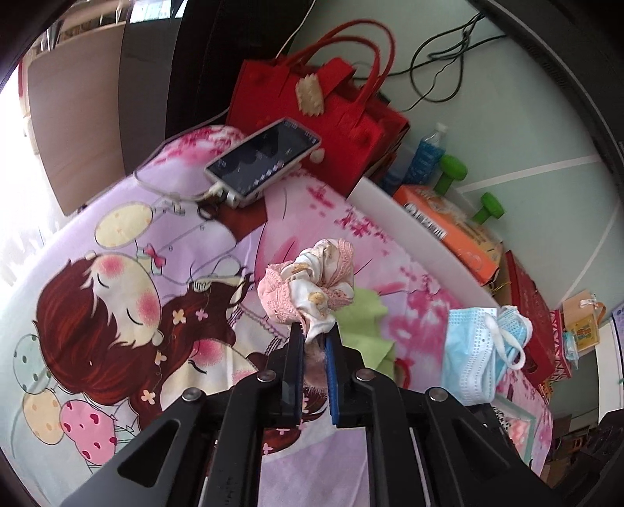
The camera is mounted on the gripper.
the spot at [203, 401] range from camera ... 6.6 cm
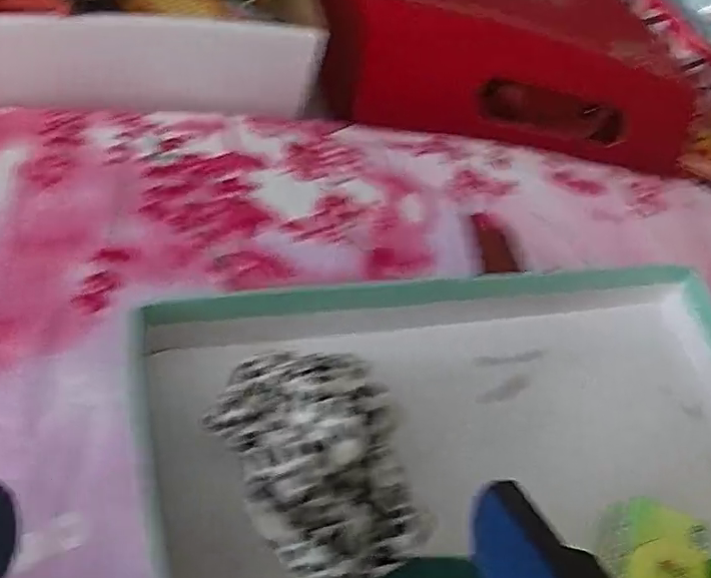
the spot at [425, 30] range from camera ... 37.3 cm
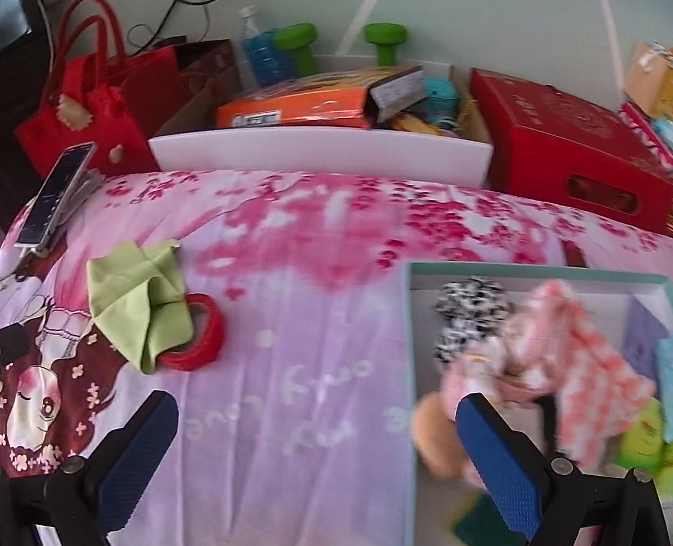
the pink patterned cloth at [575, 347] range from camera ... 14.2 cm
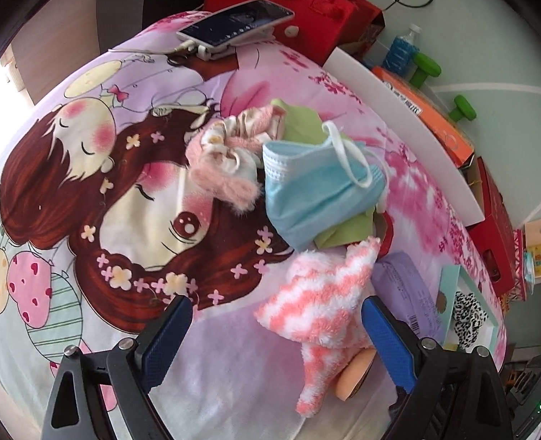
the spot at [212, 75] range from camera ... 19.3 cm
